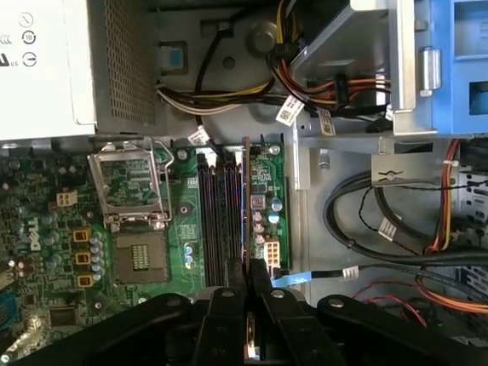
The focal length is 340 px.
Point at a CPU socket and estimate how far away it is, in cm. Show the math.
Pixel: (136, 255)
Edges: (116, 258), (166, 256)
Apparent size = sqrt((166 - 116)**2 + (258 - 256)**2) = 50 px
Physical size ~ 4.0 cm
Distance from the camera = focal length * physical size / apparent size = 340 * 4.0 / 50 = 27.2 cm
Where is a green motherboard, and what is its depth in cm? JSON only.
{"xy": [53, 238], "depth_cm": 26.7}
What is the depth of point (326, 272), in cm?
27.2
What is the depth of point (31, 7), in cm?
11.6
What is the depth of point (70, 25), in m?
0.116
